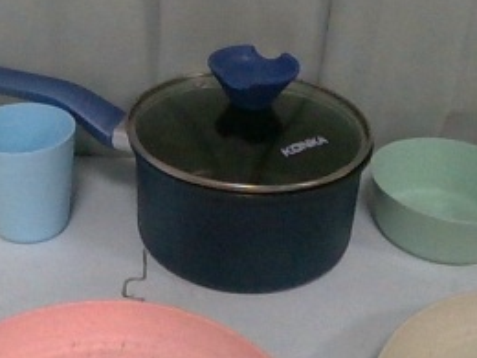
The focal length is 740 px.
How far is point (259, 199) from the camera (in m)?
0.46
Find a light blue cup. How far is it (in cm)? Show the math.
Position in the image: (15, 199)
Opposite edges: (20, 103), (20, 241)
Apparent size = 241 - 103 = 138 px
True size ≈ 10.3 cm
Depth = focal length * true size / apparent size = 740 * 10.3 / 138 = 55.2 cm
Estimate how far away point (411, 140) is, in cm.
60.3
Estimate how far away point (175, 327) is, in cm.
43.9
